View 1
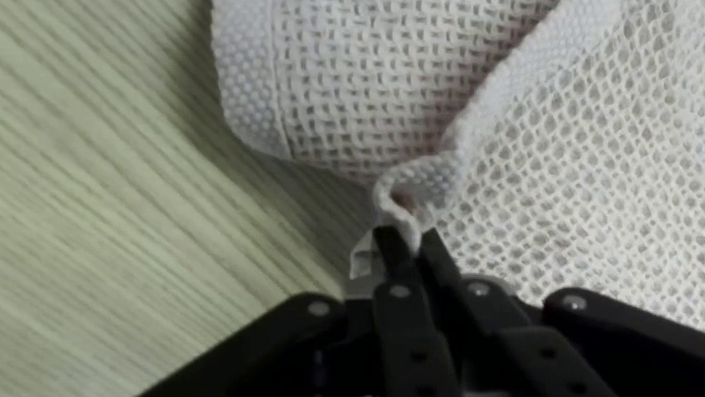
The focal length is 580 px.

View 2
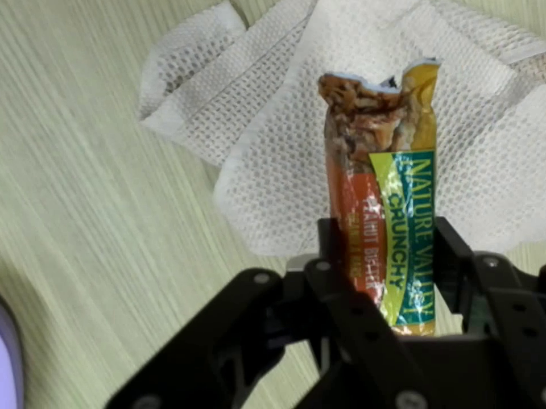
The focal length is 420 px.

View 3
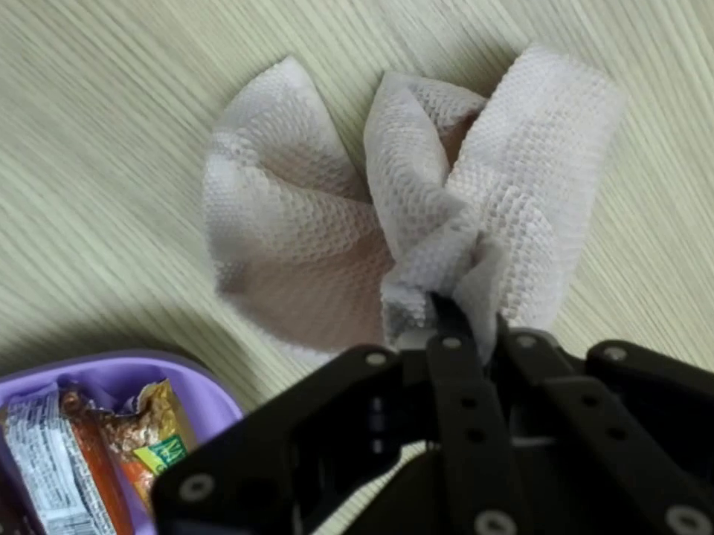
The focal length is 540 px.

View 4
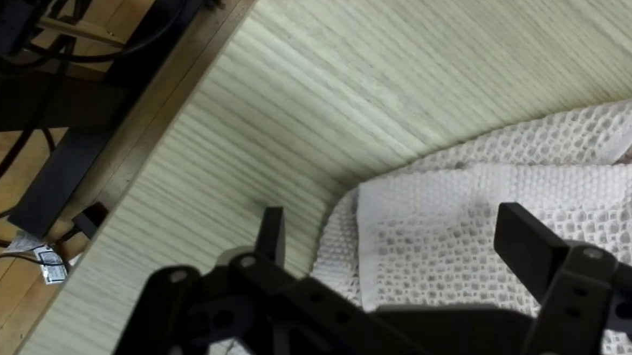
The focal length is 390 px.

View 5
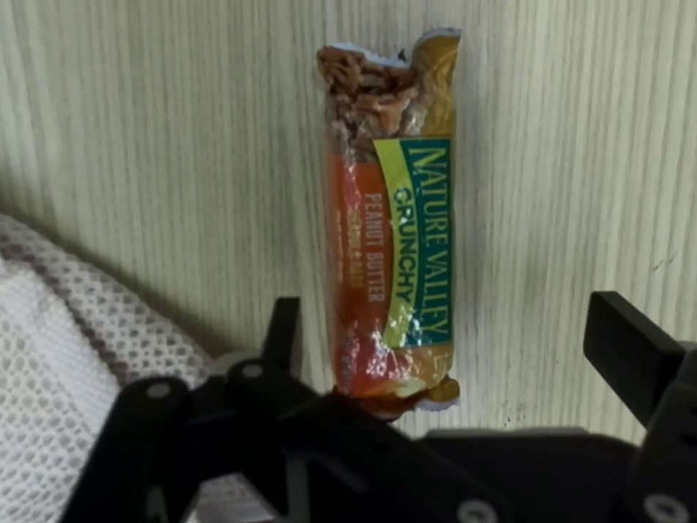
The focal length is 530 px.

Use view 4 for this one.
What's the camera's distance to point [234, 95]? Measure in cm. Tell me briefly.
Maybe 15.9 cm.

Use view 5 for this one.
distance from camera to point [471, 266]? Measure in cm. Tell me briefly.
Approximately 19.7 cm.

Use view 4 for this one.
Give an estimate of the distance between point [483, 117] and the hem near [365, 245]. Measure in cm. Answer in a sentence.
My estimate is 8.0 cm.

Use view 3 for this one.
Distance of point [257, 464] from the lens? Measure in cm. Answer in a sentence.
Its depth is about 8.9 cm.

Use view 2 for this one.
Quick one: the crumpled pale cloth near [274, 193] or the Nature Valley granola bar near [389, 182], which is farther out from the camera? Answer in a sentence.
I think the crumpled pale cloth.

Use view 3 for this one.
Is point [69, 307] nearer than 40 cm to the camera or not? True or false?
True

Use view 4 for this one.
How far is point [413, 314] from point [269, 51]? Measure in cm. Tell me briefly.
Roughly 11.5 cm in a straight line.

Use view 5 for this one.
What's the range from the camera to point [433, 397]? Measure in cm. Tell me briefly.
Roughly 18.7 cm.

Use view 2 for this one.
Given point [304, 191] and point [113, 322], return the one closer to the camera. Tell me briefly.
Looks like point [304, 191].

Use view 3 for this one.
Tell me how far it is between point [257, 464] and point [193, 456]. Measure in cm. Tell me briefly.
1.2 cm or so.

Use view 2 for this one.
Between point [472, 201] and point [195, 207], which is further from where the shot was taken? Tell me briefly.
Looks like point [195, 207].

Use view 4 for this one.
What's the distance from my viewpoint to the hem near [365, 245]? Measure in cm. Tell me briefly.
Maybe 16.2 cm.

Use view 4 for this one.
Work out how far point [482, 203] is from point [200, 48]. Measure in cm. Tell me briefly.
Around 77.2 cm.

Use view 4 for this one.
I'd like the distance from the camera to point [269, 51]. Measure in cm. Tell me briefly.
Depth: 15.9 cm.

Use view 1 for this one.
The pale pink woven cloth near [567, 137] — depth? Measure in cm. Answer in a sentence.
The depth is 19.8 cm.

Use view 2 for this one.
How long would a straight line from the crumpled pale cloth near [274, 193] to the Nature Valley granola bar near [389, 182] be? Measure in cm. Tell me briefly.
Around 11.3 cm.

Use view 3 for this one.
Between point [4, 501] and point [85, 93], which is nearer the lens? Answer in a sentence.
That would be point [85, 93].

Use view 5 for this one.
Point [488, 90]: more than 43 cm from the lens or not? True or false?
False

